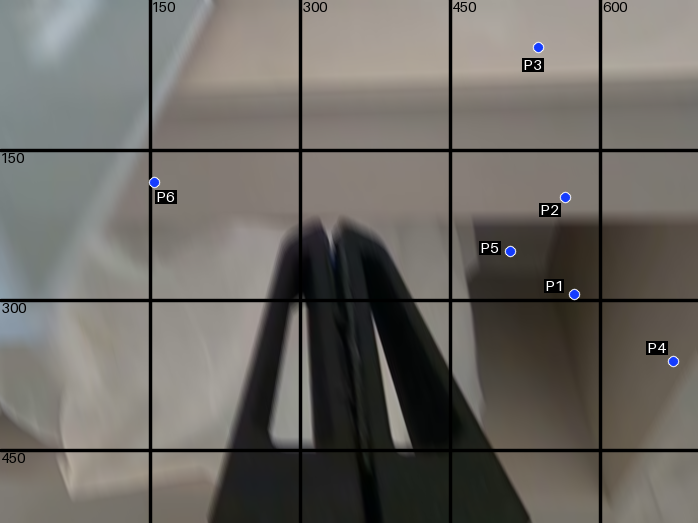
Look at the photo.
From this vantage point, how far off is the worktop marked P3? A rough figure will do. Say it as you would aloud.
thirty-eight centimetres
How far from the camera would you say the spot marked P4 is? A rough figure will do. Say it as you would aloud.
fifty-eight centimetres
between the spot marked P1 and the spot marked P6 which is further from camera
the spot marked P1
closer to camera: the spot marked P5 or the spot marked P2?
the spot marked P2
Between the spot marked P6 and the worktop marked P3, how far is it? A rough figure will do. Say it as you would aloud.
twenty-four centimetres
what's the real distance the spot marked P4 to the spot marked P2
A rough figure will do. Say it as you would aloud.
twenty-five centimetres
